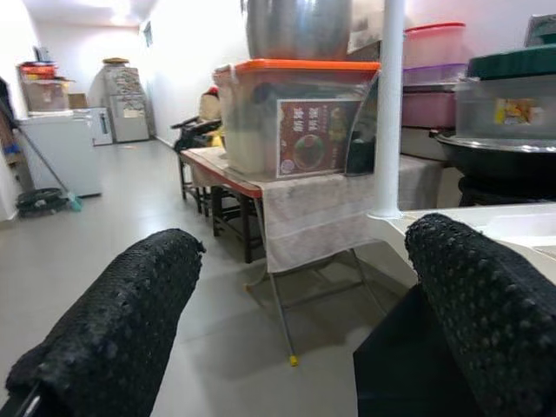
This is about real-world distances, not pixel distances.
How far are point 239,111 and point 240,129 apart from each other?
0.045 metres

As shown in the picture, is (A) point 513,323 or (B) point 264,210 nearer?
(A) point 513,323

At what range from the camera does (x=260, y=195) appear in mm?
835

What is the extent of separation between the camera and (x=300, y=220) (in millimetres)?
887

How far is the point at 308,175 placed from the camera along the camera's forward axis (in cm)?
90.8

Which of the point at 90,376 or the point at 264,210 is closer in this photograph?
the point at 90,376

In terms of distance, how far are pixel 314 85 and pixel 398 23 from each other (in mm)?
363

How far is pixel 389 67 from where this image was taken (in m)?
0.527

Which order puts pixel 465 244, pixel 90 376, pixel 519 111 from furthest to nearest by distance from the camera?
1. pixel 519 111
2. pixel 465 244
3. pixel 90 376

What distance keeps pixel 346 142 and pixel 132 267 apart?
897 millimetres

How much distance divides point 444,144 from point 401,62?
41.7 cm

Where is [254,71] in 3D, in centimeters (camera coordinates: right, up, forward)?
(-6.5, 30.8, 81.4)

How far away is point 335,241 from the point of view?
95.7 centimetres

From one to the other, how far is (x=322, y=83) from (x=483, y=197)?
47.3 centimetres

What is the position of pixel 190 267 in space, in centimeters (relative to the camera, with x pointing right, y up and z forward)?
(-2.5, -1.6, 9.5)

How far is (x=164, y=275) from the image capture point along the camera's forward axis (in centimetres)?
7.8

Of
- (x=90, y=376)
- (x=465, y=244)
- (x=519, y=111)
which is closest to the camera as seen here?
(x=90, y=376)

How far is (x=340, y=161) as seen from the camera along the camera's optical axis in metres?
0.939

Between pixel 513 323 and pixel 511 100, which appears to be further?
pixel 511 100

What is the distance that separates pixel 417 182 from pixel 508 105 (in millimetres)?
305

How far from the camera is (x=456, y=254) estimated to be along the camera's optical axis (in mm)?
79

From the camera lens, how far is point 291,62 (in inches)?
31.95

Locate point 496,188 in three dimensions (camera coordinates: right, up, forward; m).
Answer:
(0.501, 0.041, 0.834)
